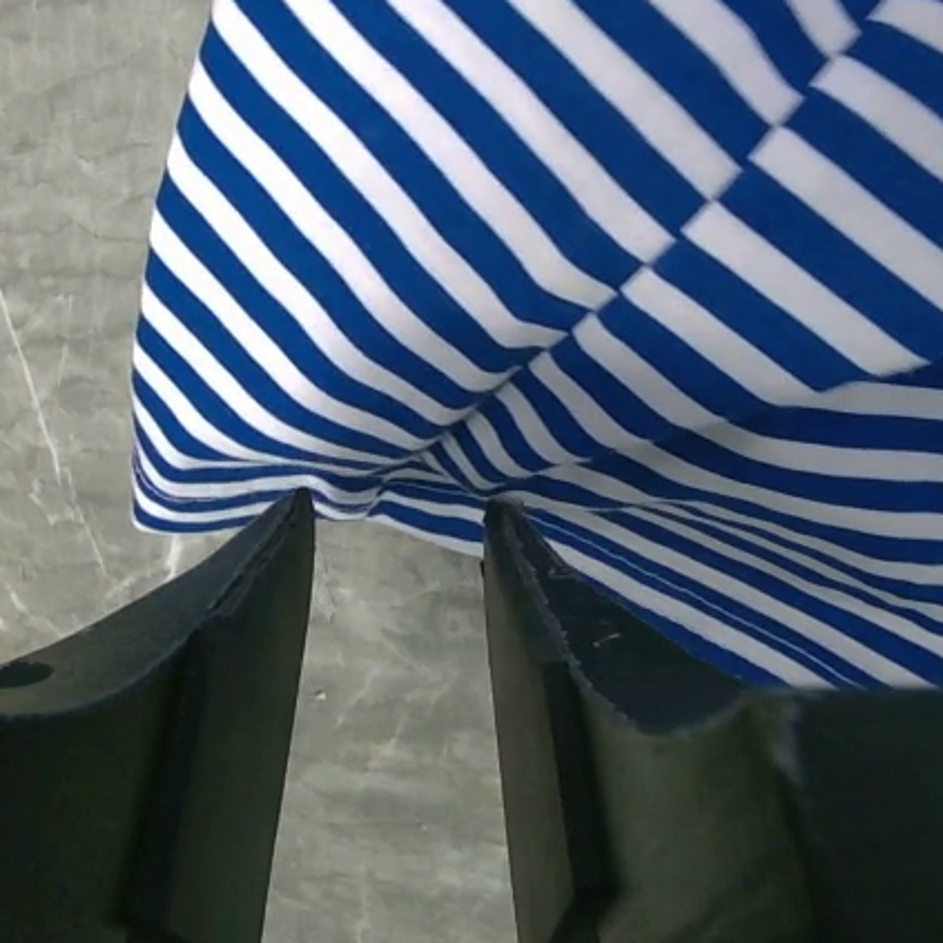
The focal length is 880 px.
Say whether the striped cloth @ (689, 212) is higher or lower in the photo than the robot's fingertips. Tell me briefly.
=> The striped cloth @ (689, 212) is higher in the photo.
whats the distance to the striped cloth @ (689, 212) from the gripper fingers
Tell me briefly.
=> Close to 7.5 centimetres.
